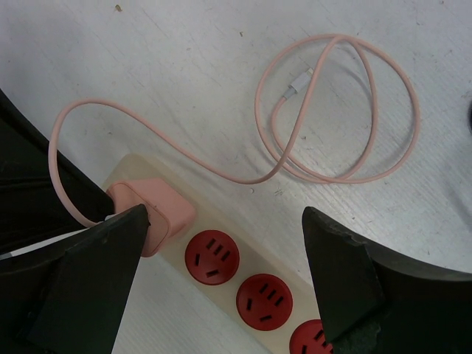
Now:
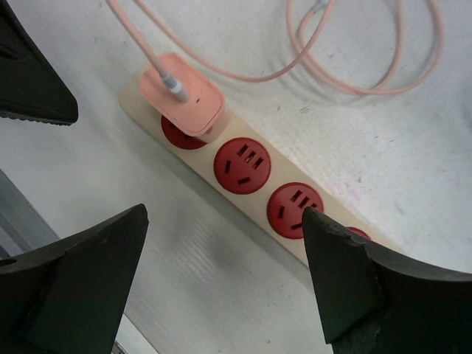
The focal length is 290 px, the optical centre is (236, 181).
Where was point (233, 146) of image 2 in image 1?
[202, 239]
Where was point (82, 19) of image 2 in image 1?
[74, 114]
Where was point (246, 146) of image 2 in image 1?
[214, 240]
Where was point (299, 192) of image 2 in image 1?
[267, 284]
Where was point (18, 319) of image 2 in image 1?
on the gripper
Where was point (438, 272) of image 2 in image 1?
on the gripper
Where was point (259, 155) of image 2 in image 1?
[227, 247]
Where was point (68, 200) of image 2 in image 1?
hidden
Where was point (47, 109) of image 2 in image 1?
moved
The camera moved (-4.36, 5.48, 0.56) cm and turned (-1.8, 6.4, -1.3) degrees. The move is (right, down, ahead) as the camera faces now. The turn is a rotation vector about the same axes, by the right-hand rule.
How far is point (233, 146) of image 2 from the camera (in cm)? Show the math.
Match in image 1: (202, 239)
Lens distortion: small
Without the rotation = (202, 239) rotated by (1.8, -6.4, 1.3) degrees = (168, 229)
Shift in y = 229 - 146 = 83 px
Pixels from centre = 229 - 181 = 48 px
Depth = (focal length · move down - pixels from centre · move ahead) / shift = (290 · 5.48 - 48 · 0.56) / 83 = (1589.2 - 26.88) / 83 = 1562.32 / 83 = 18.8 cm
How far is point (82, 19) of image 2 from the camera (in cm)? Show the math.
Match in image 1: (74, 114)
Lens distortion: small
Without the rotation = (74, 114) rotated by (1.8, -6.4, 1.3) degrees = (29, 95)
Shift in y = 95 - 19 = 76 px
Pixels from centre = 95 - 181 = -86 px
Depth = (focal length · move down - pixels from centre · move ahead) / shift = (290 · 5.48 - (-86) · 0.56) / 76 = (1589.2 - (-48.16)) / 76 = 1637.36 / 76 = 21.5 cm
